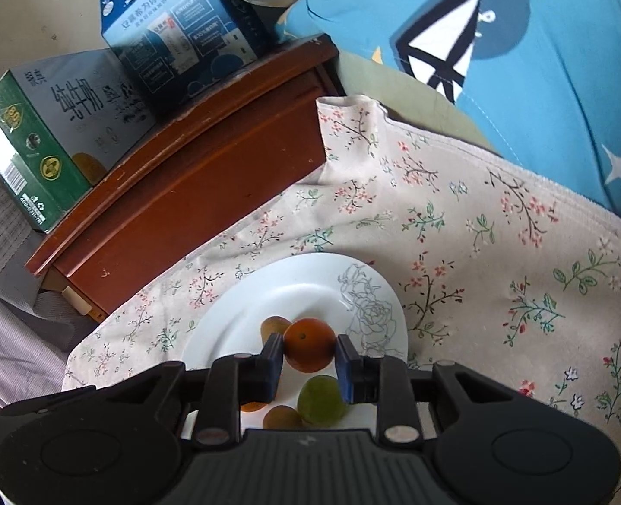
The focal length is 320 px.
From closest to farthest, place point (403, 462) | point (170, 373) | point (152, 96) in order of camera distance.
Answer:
point (403, 462) → point (170, 373) → point (152, 96)

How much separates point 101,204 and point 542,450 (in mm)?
407

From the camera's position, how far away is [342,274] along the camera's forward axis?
262 mm

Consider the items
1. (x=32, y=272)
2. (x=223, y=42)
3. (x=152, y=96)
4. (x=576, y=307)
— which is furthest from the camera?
(x=152, y=96)

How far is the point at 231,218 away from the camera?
39.6 centimetres

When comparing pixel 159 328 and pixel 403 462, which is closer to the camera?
pixel 403 462

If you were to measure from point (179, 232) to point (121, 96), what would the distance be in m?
0.29

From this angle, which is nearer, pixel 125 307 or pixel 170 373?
pixel 170 373

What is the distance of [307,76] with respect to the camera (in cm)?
32.4

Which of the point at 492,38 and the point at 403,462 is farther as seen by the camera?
the point at 492,38

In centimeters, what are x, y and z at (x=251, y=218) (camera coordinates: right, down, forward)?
(-7.4, -4.3, 39.9)

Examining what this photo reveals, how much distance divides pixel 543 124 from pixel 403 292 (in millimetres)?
158

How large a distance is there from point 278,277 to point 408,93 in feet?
0.64

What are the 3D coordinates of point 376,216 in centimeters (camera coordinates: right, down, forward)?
(6.3, -3.5, 30.5)

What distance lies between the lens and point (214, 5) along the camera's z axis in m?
0.38

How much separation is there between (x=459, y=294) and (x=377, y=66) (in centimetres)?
19.3

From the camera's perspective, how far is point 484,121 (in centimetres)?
14.8

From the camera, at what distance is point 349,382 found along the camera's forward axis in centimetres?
9.6

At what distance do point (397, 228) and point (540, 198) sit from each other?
0.15 m

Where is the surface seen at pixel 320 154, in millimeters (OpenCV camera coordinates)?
(13, -120, 381)

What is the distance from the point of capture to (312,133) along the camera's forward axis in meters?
0.36

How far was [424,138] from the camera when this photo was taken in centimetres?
20.8

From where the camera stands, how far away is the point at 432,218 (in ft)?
0.87
